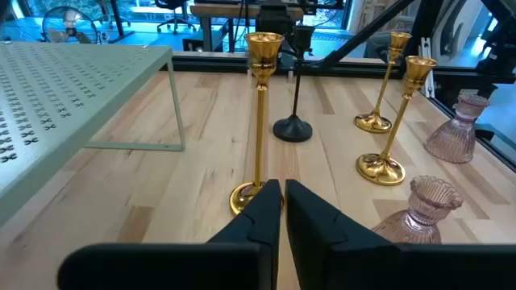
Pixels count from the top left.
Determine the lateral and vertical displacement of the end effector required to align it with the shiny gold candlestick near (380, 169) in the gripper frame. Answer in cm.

16.2 centimeters right, 10.0 centimeters down.

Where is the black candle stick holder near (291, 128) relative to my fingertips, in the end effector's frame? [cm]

4.3 centimeters right, 6.7 centimeters down, 33.9 centimeters forward.

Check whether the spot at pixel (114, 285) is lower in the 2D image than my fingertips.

Yes.

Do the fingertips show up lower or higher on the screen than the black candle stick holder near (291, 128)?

Lower.

